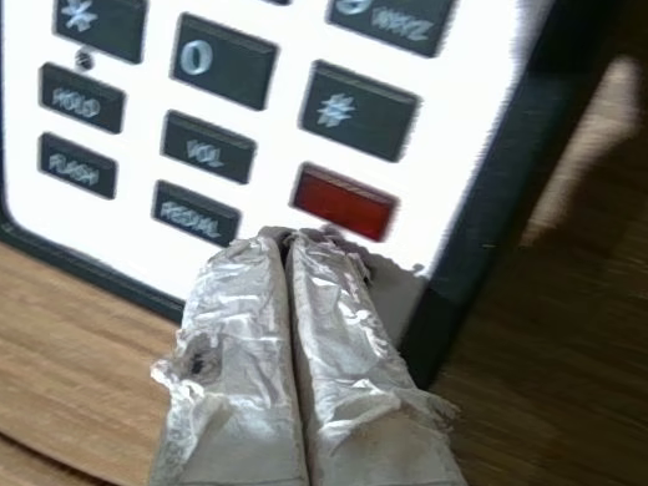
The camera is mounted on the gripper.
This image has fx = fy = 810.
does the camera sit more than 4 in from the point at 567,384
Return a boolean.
true
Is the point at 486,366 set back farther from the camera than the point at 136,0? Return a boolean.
true
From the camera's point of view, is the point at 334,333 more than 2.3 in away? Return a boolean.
true
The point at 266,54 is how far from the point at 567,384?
3.5 in
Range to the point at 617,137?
5.3 in
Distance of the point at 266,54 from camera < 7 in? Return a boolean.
true
